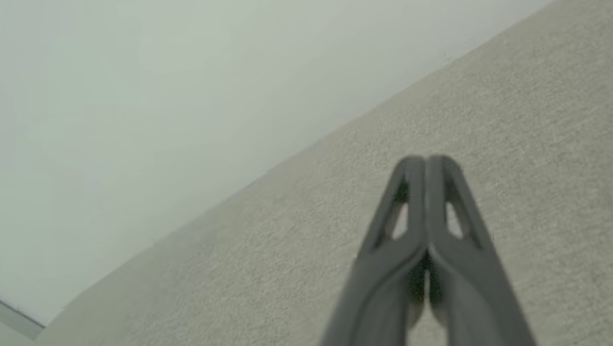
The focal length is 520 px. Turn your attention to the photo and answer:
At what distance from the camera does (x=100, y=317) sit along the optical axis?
1.918ft

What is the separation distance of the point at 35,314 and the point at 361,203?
1013mm

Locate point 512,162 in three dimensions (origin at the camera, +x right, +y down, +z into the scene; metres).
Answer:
(0.111, -0.006, 0.269)

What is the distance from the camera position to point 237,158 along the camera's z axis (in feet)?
2.56

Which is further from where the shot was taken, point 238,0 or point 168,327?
point 238,0

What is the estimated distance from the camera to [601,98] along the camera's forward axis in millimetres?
252

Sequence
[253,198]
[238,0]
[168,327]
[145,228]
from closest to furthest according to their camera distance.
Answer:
[168,327], [253,198], [238,0], [145,228]

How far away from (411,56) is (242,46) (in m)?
0.21

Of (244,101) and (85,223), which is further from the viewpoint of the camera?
(85,223)

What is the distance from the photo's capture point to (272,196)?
48.6cm

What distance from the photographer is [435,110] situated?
1.250 feet

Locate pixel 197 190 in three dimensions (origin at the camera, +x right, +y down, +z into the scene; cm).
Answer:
(-16.1, 2.3, 83.9)

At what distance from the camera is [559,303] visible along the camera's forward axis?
7.57 inches

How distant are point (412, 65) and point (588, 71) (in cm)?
35.7

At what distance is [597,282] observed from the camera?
0.610ft

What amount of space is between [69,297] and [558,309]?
1.07m

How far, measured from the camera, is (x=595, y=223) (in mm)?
203

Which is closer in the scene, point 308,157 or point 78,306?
point 308,157

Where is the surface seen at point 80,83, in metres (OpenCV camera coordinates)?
(-0.299, -0.123, 0.767)

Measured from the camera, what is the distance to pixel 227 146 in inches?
30.39

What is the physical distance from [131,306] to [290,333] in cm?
27.9

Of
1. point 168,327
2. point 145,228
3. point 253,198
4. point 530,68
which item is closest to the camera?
point 530,68

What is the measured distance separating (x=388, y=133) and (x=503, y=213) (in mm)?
176
